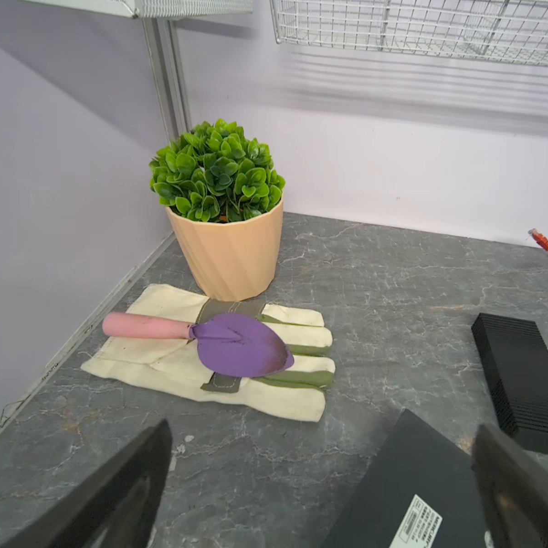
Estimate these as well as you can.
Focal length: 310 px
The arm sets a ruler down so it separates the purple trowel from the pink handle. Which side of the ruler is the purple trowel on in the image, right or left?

Right.

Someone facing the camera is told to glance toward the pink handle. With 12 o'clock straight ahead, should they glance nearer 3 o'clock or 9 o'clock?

3 o'clock.

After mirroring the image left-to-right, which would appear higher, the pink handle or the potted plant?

The potted plant.

